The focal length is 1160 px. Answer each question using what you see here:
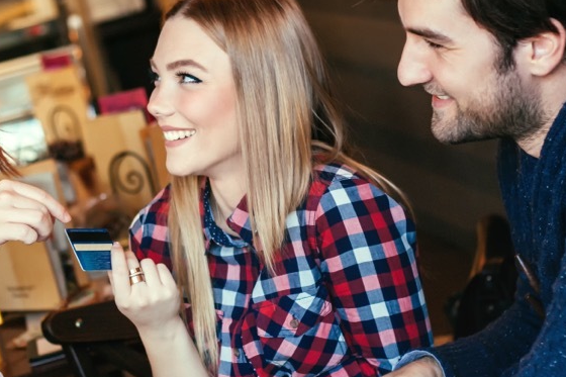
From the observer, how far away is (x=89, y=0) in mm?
5900

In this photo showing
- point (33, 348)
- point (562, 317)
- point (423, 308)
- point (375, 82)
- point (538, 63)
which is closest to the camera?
point (562, 317)

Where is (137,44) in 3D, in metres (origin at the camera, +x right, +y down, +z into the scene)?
(-0.73, -0.72, 5.81)

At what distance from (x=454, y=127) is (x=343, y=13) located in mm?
1998

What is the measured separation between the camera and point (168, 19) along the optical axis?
7.17 ft

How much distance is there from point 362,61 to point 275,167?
158 cm

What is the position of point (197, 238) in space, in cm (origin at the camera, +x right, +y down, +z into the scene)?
(-16, 9, 211)

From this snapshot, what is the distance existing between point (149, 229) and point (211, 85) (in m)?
0.34

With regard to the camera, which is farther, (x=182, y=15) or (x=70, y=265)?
(x=70, y=265)

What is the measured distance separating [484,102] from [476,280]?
79 cm

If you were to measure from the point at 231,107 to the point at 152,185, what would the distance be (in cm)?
112

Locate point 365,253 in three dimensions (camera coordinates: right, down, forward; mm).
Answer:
(140, 110, 1983)

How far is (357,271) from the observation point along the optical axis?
1982mm

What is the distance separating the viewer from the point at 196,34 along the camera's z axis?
2.09m

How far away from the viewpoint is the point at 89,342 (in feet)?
7.89

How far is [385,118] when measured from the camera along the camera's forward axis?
343cm

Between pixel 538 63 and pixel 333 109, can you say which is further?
pixel 333 109

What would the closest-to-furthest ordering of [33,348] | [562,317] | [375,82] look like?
[562,317] < [33,348] < [375,82]

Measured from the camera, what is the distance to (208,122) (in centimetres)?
204

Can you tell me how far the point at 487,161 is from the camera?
2788 mm

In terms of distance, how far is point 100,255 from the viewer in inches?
70.7

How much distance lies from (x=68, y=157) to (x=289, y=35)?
4.97ft
